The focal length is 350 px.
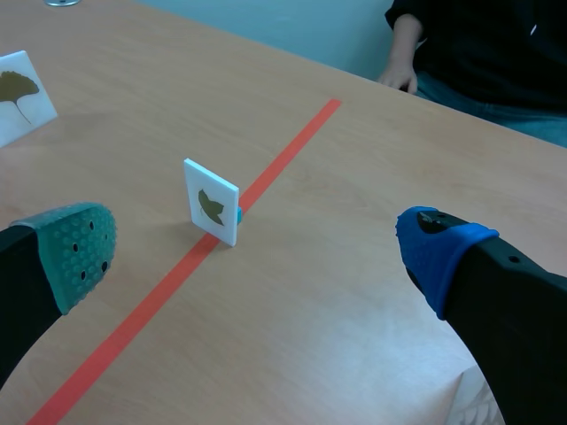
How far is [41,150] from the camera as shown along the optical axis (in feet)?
1.522

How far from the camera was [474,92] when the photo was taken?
78.5cm

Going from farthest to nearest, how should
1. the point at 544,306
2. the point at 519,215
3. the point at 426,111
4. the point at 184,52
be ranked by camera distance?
the point at 184,52 → the point at 426,111 → the point at 519,215 → the point at 544,306

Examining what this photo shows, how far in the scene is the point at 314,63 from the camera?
0.651 m

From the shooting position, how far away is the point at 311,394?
0.299m

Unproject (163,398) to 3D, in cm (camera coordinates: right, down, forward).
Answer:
(-10.6, 15.8, 28.8)

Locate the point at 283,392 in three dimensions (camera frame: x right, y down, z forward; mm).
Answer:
(-5, 158, 298)

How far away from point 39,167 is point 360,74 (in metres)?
0.969

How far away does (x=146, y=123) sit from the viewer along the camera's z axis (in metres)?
0.513

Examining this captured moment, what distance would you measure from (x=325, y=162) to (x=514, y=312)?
0.420 meters

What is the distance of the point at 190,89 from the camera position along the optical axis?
0.573m

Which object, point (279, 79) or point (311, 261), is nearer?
point (311, 261)

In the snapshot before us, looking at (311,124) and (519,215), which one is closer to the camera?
(519,215)

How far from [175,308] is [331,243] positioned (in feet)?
0.594

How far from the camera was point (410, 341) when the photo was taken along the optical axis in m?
0.334

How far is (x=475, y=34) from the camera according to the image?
2.389ft

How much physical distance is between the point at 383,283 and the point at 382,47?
917 mm

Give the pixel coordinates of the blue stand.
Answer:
[239,215]
